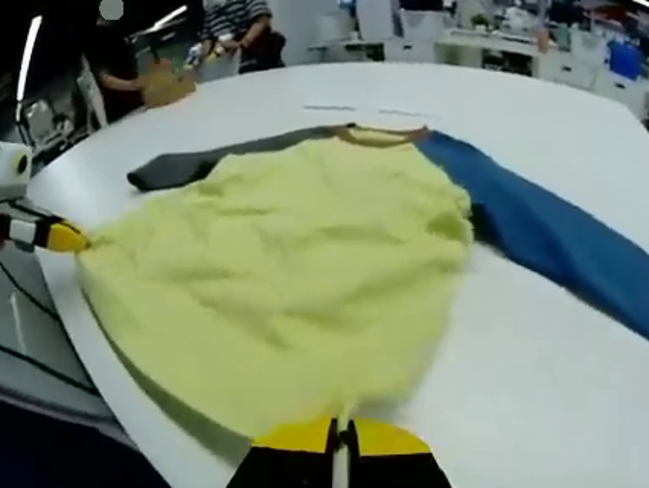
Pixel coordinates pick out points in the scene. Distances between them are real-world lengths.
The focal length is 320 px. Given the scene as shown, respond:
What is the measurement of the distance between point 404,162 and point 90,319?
1.174 feet

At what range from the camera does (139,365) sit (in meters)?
0.182

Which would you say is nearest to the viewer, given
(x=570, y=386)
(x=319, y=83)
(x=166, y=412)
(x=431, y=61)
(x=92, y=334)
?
(x=570, y=386)

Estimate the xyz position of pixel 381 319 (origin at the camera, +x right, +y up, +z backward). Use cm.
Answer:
(3.1, -4.1, -17.2)

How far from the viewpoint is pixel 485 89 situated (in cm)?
62.7

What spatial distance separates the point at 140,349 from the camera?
186 mm

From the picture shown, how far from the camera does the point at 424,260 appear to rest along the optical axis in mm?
198

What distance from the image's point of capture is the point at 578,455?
100 mm

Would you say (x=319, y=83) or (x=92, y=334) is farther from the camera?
(x=319, y=83)

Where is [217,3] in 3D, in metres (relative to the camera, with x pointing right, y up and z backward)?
(-0.635, 1.418, -1.436)

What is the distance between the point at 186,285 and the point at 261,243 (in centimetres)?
6.5

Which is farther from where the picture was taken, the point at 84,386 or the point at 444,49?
the point at 444,49

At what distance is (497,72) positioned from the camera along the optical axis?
79.0 centimetres

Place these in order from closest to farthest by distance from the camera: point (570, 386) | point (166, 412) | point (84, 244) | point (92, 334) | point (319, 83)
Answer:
point (570, 386) < point (166, 412) < point (92, 334) < point (84, 244) < point (319, 83)

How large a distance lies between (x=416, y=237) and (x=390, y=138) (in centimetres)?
21.0

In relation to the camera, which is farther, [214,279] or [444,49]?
[444,49]

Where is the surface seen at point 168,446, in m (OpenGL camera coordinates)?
(-0.097, -0.121, -0.152)

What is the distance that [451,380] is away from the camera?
15.4 centimetres

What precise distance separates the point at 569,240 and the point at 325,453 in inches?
9.76

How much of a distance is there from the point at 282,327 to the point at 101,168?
30.30 inches

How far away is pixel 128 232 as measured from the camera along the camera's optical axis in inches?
12.08

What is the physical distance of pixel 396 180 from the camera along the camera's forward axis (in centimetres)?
29.5

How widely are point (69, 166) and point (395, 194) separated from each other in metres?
1.156
